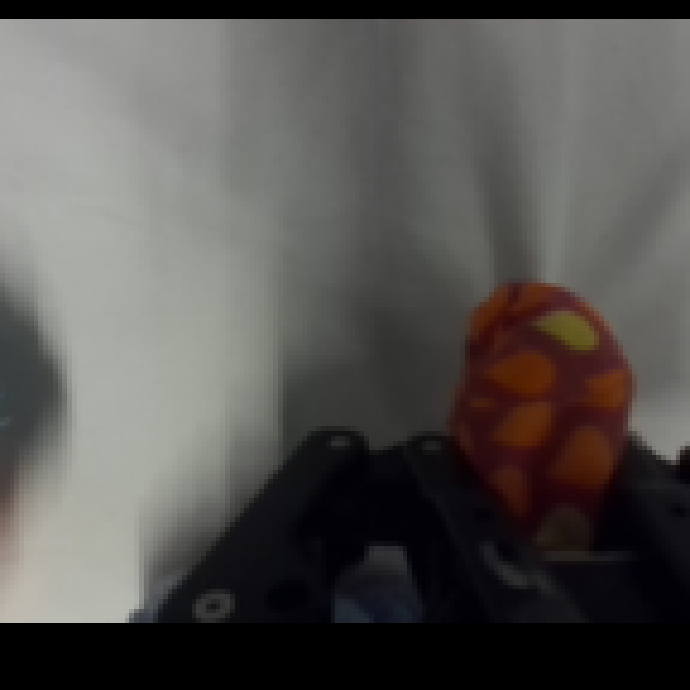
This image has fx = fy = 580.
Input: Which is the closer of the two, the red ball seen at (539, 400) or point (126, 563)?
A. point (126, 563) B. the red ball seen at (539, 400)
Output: B
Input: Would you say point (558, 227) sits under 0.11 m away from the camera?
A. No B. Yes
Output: A
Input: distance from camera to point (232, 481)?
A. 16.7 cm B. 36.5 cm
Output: A
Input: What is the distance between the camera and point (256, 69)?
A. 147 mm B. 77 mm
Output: A
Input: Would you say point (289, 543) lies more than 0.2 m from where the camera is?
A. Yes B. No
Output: B
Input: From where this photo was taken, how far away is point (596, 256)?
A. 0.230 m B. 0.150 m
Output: B
